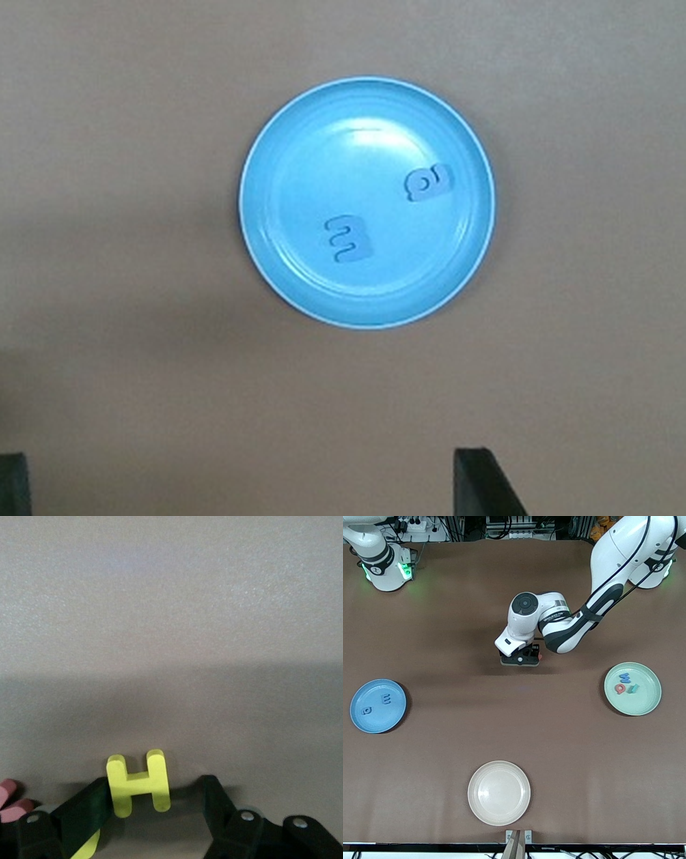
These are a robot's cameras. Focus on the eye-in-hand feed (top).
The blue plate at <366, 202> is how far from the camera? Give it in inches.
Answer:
22.8 inches
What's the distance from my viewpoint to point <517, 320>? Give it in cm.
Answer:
60.0 centimeters
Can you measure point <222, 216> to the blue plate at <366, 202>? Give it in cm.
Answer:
11.9 centimeters
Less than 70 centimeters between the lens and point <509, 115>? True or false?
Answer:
true
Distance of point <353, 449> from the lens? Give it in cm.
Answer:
62.8 centimeters
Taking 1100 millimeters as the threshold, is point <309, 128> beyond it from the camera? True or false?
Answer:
false
